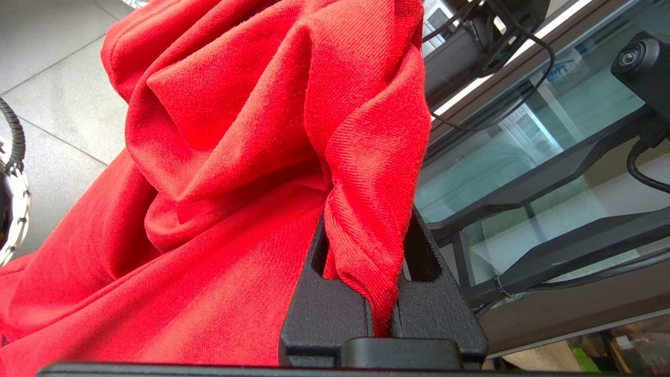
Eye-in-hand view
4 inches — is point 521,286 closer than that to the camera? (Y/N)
N

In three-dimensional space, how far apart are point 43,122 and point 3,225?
Approximately 22.4 inches.

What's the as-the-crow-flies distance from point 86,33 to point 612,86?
Around 73.1 inches.

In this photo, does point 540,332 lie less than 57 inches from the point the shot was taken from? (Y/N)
Y

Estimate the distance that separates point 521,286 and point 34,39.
About 54.0 inches, straight-line.

